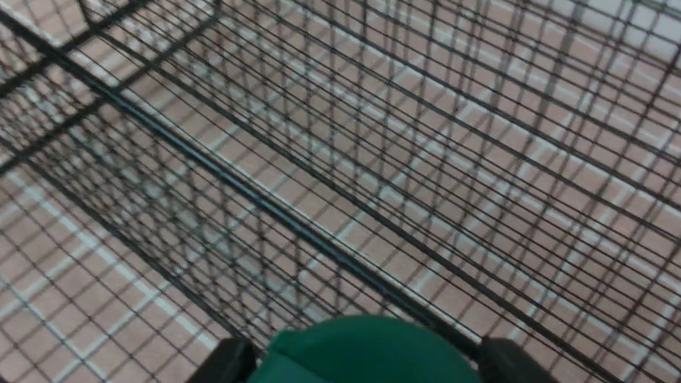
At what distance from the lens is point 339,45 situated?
18.58 inches

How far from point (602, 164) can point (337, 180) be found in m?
0.151

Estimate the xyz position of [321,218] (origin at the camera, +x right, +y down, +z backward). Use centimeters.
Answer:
(-1.0, 1.5, -37.0)

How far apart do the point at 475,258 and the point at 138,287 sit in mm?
177

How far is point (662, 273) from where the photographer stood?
0.343m

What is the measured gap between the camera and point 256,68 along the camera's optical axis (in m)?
0.458

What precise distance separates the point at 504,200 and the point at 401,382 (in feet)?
0.967

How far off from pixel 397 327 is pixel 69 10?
19.38 inches

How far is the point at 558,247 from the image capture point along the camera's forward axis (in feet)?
1.158

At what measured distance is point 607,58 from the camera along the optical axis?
0.451 metres

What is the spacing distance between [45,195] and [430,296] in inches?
9.04

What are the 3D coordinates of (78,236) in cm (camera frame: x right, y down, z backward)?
(-14.4, 2.5, -36.6)

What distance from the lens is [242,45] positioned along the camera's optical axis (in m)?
0.476

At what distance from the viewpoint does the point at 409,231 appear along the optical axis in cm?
36.3

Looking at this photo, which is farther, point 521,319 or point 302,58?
point 302,58

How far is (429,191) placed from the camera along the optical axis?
38.0 cm

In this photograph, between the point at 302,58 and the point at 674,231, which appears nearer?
the point at 674,231

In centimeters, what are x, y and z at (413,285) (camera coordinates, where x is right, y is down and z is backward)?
(3.8, 4.9, -34.1)

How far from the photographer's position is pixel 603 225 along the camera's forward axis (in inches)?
14.21

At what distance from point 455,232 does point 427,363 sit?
0.893 ft

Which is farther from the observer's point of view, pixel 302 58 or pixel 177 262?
pixel 302 58
